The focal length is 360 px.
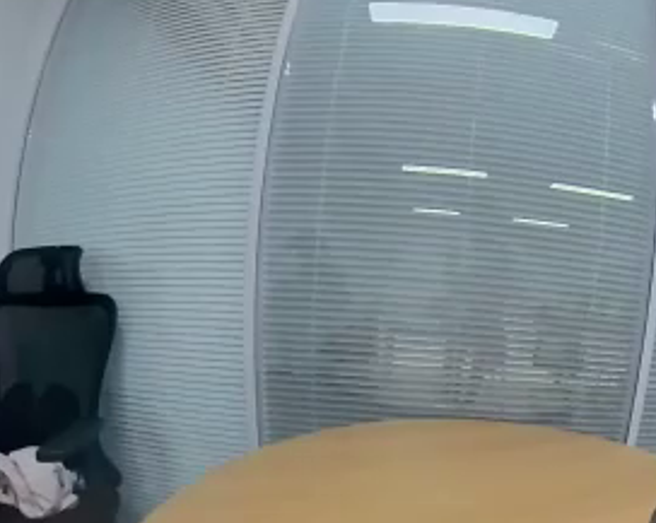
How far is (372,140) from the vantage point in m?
1.017

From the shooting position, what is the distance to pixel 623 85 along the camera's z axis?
0.829m

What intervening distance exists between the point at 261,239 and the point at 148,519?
75.3cm

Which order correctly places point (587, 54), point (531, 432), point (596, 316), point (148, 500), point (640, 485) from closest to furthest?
point (640, 485)
point (531, 432)
point (596, 316)
point (587, 54)
point (148, 500)

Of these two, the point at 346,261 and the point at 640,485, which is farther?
the point at 346,261

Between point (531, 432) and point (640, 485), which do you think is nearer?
point (640, 485)

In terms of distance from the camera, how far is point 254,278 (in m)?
1.060

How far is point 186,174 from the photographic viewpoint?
117.0cm

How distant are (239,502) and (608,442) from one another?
2.601 ft

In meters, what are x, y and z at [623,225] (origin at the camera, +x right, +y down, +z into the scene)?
(0.772, -0.148, 0.791)

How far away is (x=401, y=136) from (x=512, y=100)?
1.049 feet

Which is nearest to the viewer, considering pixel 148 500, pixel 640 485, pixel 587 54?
pixel 640 485

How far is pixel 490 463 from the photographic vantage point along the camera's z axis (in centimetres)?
55.3

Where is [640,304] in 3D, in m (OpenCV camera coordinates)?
(0.833, 0.075, 0.749)

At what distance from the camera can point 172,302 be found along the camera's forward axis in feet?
3.774

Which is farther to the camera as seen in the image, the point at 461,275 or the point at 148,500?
the point at 148,500

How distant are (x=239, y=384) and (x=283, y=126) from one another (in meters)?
0.731

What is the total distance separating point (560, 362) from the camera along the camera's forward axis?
2.636 ft

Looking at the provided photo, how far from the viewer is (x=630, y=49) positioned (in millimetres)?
831

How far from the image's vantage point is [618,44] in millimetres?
844

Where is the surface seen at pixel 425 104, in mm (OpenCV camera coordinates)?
(238, -436, 986)

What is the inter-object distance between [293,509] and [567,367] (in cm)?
78.2

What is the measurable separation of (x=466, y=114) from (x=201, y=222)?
0.792m
